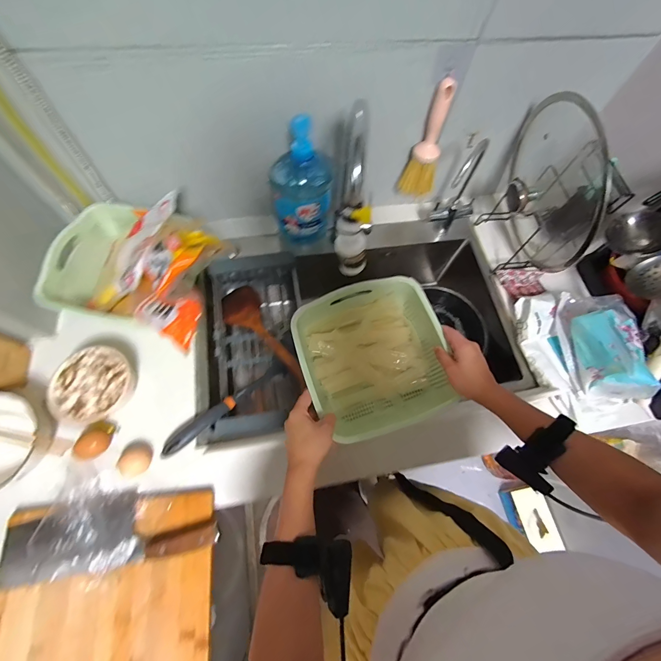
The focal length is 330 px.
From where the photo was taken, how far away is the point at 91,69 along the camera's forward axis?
0.491 meters

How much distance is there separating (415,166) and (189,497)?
2.466 ft

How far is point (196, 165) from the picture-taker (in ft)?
2.089

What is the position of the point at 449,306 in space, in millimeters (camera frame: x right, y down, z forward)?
(315, -64, 866)

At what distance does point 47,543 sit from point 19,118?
63.0 cm

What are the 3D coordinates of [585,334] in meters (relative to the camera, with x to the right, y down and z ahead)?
(0.474, 0.007, 0.607)

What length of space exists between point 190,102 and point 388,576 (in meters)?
0.786

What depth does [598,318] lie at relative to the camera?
1.894ft

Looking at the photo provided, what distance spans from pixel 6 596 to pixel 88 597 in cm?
11.5

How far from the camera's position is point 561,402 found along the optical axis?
0.624 m

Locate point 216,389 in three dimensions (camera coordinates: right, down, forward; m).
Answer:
(-0.222, 0.114, 0.636)

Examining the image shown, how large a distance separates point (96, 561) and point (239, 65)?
80.5cm

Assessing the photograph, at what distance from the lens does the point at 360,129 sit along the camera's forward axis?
43.1cm

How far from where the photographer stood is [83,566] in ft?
1.545

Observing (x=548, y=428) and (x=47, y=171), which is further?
(x=47, y=171)

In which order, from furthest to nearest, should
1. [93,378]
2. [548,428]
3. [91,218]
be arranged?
[91,218], [93,378], [548,428]

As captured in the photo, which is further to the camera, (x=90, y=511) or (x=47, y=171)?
(x=47, y=171)

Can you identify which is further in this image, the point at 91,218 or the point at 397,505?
the point at 91,218

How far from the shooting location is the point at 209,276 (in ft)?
2.363

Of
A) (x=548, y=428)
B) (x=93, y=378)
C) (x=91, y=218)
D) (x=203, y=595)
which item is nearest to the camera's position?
(x=548, y=428)

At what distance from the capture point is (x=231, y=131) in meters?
0.609

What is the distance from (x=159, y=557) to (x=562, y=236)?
95.9 cm

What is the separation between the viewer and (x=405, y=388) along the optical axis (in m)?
0.596
